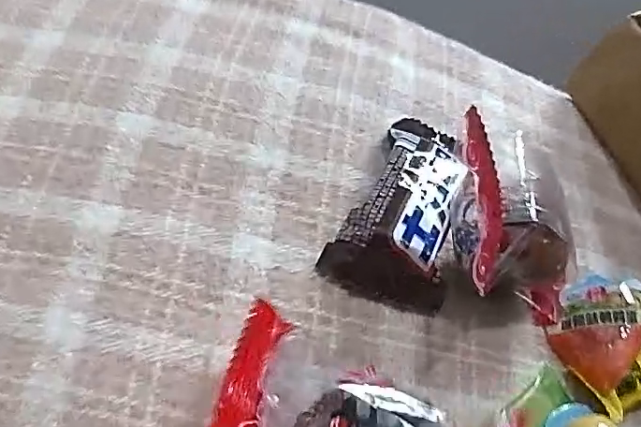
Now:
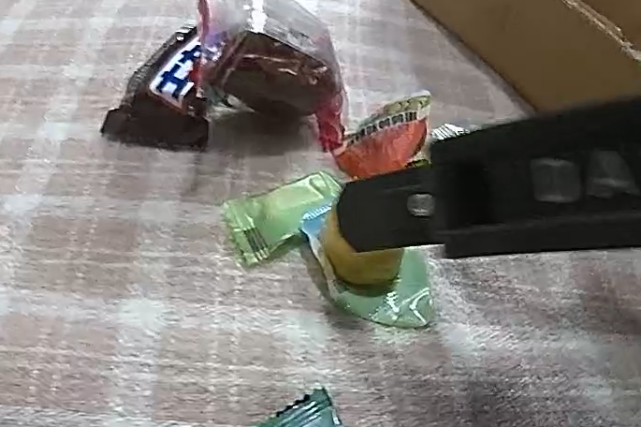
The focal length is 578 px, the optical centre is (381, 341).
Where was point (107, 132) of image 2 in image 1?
[324, 270]
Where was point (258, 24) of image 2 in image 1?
[536, 205]
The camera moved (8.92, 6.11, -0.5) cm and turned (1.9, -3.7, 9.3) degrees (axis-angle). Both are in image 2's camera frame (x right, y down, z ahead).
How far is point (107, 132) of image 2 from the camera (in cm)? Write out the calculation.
In image 1: (324, 270)
Lens distortion: too large to triangulate
Estimated depth ≈ 18.2 cm
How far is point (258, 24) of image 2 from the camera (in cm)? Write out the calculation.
In image 1: (536, 205)
Lens distortion: too large to triangulate
Estimated depth ≈ 16.5 cm
